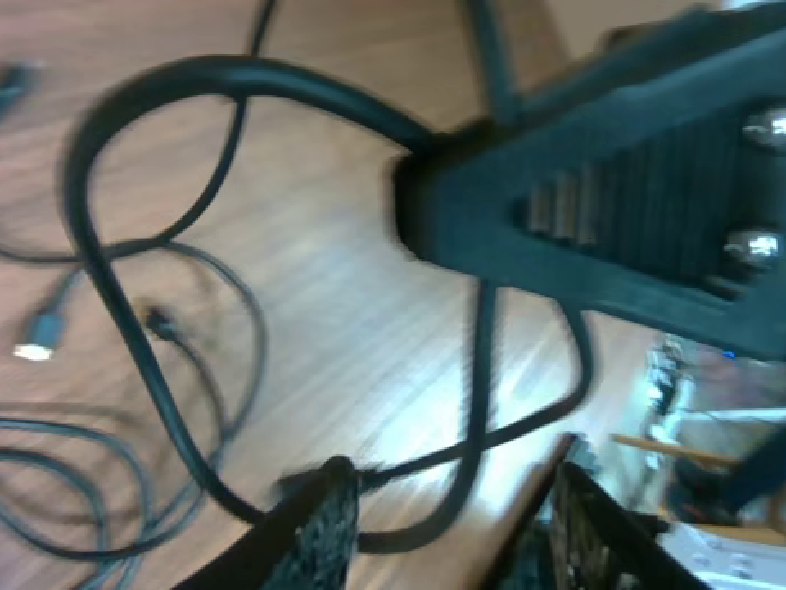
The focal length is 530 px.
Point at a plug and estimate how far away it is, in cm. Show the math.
Position in the image: (43, 328)
Opposite edges: (30, 359), (52, 311)
Apparent size = √((52 - 30)² + (359 - 311)²) = 53 px
True size ≈ 3.0 cm
Depth = focal length · true size / apparent size = 530 · 3.0 / 53 = 30.0 cm
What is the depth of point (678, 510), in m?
1.935
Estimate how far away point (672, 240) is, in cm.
9.4
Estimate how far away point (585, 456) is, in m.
0.623
